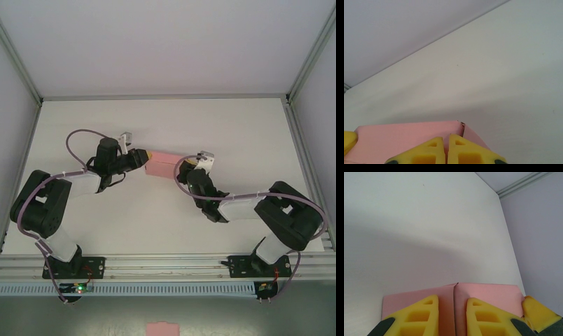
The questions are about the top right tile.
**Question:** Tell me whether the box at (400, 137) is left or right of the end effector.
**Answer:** Left, that's it.

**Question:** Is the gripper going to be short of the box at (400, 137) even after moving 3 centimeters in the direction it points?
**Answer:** no

